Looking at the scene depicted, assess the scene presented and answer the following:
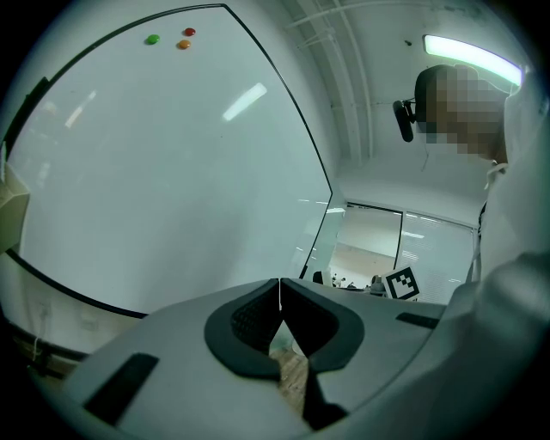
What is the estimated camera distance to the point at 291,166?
50.8 centimetres

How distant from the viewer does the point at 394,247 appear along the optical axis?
230.1 centimetres

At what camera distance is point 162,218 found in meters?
0.220

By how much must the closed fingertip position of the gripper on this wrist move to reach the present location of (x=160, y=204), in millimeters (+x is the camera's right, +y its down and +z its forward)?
(-244, -80, 102)

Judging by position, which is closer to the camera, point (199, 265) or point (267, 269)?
point (199, 265)

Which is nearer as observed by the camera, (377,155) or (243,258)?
(243,258)

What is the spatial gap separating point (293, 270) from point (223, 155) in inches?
25.31

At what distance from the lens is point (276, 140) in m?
0.419

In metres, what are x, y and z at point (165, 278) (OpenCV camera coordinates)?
(-0.258, 0.144, 0.231)

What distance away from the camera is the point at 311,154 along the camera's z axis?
0.611m

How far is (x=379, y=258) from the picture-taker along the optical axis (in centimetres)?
276.3

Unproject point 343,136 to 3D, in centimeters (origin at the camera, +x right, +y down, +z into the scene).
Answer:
(119.7, -145.5, 195.8)

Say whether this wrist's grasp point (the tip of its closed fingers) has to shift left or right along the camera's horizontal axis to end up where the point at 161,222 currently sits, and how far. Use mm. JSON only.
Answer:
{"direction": "left", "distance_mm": 246}

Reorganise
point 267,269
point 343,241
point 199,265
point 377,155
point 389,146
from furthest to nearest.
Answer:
point 343,241
point 377,155
point 389,146
point 267,269
point 199,265

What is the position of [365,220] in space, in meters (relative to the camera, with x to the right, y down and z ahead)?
(1.940, 0.071, 2.506)

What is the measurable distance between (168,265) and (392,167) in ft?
9.538

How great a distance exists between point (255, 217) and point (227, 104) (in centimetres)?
33.9

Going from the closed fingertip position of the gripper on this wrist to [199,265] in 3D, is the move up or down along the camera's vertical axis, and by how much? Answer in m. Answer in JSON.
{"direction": "down", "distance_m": 0.070}

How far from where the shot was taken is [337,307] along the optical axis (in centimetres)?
5.9

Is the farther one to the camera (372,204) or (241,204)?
(372,204)

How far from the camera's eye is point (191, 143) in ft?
0.762

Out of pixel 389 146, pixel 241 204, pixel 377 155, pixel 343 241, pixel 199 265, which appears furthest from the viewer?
pixel 343 241

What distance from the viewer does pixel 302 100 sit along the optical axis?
1079 mm

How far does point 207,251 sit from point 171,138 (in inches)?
10.83

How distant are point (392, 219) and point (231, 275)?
2.932 m

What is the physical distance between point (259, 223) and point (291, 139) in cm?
36.0

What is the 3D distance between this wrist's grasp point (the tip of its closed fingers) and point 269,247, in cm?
39.1
